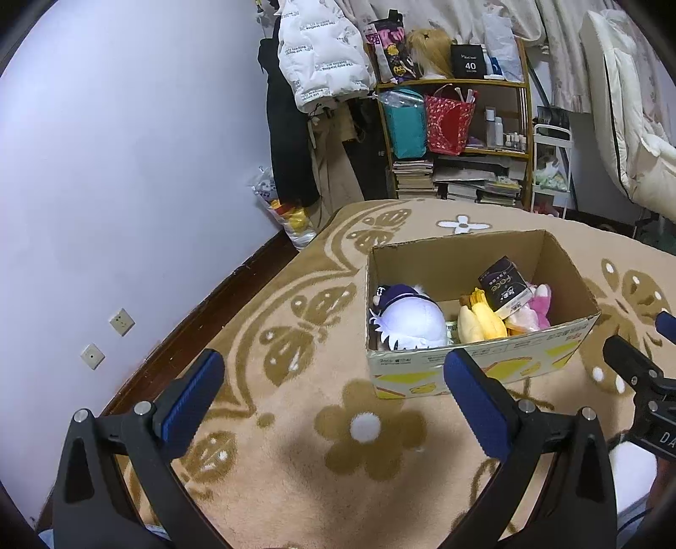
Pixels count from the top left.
Query: Report the depth value at the cardboard box at (x=477, y=308). Use millimetres. Just the number.
Result: 231
Query: How far is pixel (x=274, y=121) from where the picture was taken (millimetres)? Just the number.
Result: 990
Query: At what distance from the camera does pixel (x=491, y=85) appear (millimetres)? Just the number.
Result: 719
Query: Camera distance of pixel (x=194, y=163) (millimetres)? Just the number.
Result: 935
Query: Estimate how far pixel (x=289, y=482) lies from the cardboard box at (x=477, y=308) in the physical scene. Use millimetres. Just the number.
Result: 264
Query: Work out how far pixel (x=244, y=428) is from the camera's viewpoint. Use millimetres. Just the number.
Result: 264
Query: How much distance separates the camera from pixel (x=289, y=482) (millimetres)? Just the number.
Result: 204
